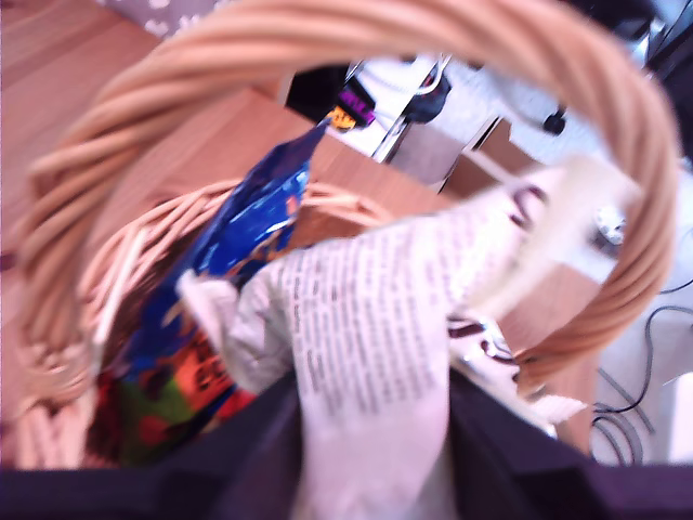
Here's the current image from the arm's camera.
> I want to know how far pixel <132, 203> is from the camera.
35.7 centimetres
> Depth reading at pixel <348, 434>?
10.4 centimetres
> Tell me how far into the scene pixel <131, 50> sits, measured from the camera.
45.1 centimetres
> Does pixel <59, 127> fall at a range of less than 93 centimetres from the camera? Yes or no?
Yes
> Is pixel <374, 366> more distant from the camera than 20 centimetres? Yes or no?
No
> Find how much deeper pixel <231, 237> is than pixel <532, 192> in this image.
7.4 centimetres
